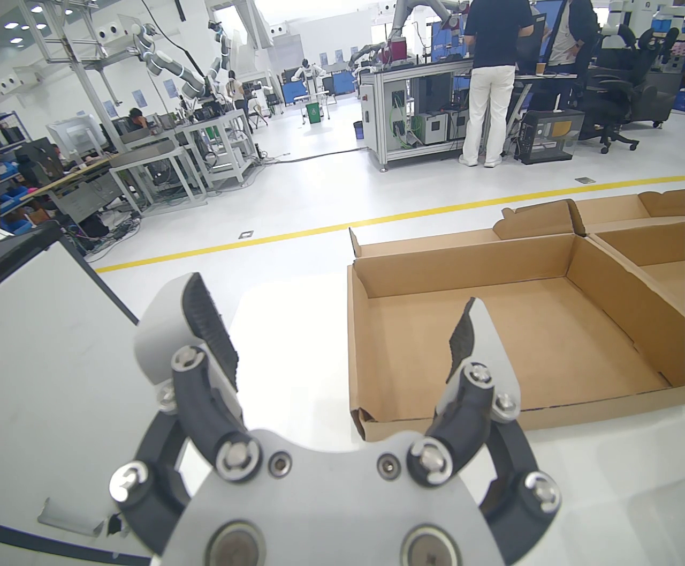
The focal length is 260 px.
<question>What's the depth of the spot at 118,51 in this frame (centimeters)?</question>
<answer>roughly 270.9 centimeters</answer>
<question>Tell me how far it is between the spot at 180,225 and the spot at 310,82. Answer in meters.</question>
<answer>roughly 5.037 meters</answer>
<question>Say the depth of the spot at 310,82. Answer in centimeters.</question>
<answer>roughly 564.3 centimeters</answer>
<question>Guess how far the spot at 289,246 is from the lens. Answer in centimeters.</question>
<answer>roughly 204.0 centimeters</answer>
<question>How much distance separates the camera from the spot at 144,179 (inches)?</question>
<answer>roughly 135.0 inches</answer>
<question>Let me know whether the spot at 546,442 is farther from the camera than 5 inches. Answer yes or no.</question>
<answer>yes</answer>
